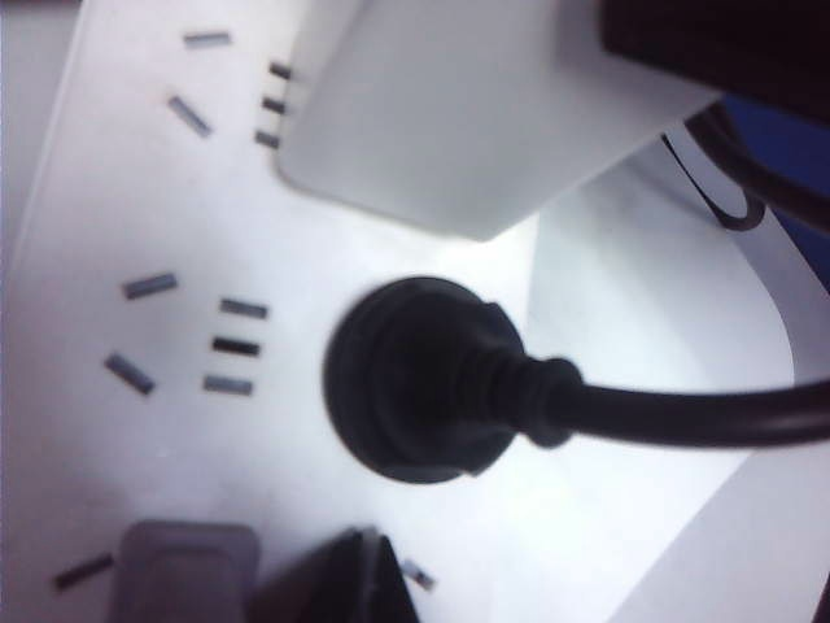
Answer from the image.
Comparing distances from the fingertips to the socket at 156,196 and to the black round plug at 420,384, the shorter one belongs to the black round plug.
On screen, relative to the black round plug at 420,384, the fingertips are lower.
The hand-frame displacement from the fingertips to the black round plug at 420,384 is 8 mm right, 22 mm up and 14 mm forward.
